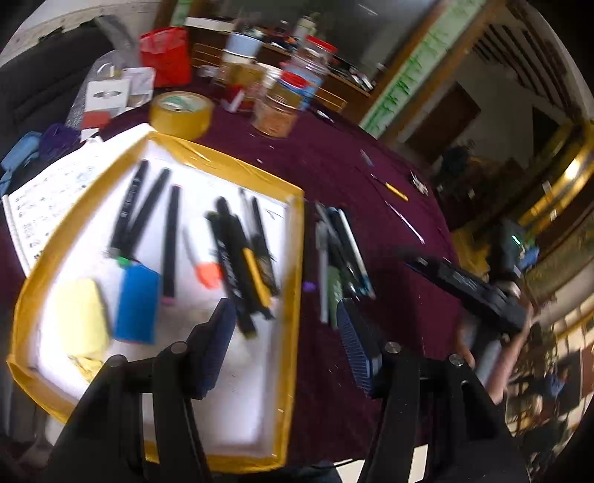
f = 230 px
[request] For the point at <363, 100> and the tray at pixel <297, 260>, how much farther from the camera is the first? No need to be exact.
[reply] 838 mm
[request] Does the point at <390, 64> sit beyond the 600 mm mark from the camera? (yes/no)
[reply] yes
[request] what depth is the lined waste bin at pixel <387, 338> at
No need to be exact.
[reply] I don't see the lined waste bin anywhere in the frame.
